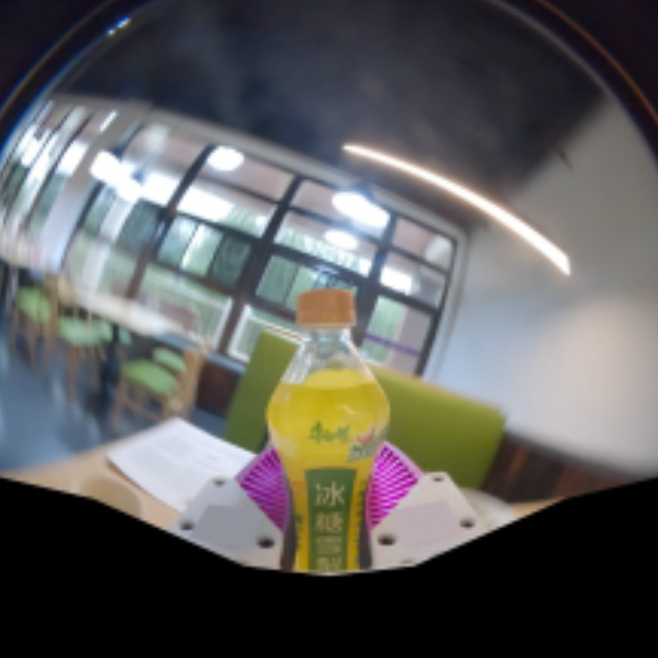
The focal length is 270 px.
- camera depth of the long white ceiling light strip seen at (x=470, y=196): 0.88 m
- z offset the spot at pixel (x=242, y=345) from the spot at pixel (x=391, y=132): 0.81 m
- camera-nearest of the spot at pixel (x=172, y=501) and the spot at pixel (x=424, y=275): the spot at pixel (x=172, y=501)
